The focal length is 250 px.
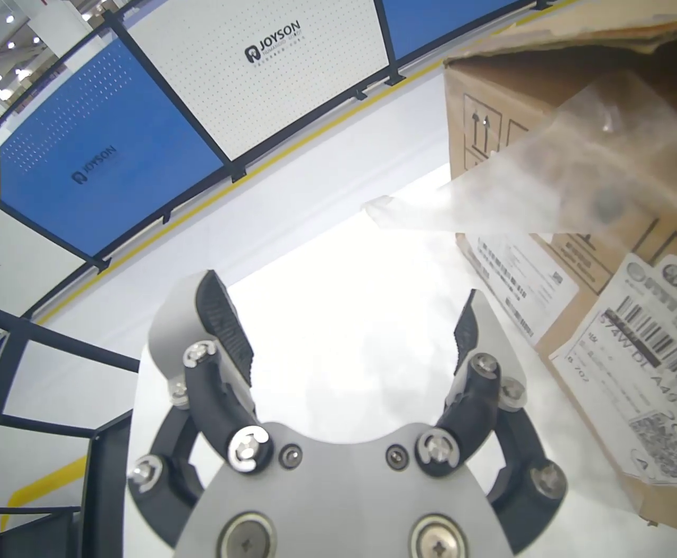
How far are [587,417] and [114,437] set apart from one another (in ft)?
3.086

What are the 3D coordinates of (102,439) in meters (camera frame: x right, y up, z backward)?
(-0.644, -0.425, -0.617)

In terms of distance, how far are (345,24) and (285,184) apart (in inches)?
45.85

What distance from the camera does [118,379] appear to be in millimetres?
1310

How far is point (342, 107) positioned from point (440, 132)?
1045 mm

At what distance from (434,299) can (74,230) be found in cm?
277.1

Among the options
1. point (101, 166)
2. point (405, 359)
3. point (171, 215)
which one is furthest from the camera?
point (171, 215)

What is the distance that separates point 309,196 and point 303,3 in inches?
48.57

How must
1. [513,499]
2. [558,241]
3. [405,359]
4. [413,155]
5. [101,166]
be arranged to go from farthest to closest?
[101,166] > [413,155] > [405,359] > [558,241] > [513,499]

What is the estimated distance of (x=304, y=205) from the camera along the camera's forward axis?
1.541m

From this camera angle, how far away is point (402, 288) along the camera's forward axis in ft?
0.836

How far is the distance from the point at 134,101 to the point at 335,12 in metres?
1.427

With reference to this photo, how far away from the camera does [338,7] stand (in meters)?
1.551

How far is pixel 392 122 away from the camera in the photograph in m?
1.668

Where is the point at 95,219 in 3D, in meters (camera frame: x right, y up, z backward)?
(-1.955, 0.468, -1.870)

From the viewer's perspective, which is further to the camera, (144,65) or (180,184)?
(180,184)

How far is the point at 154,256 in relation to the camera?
1.913m

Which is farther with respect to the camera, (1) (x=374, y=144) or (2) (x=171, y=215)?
(2) (x=171, y=215)

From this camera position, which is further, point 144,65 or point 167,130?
point 167,130

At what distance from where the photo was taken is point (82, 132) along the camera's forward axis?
149.3cm

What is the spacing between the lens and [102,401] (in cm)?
127.1

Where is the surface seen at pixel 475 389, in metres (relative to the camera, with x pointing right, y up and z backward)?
(0.041, -0.034, -0.077)

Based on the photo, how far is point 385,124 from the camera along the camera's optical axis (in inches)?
66.69
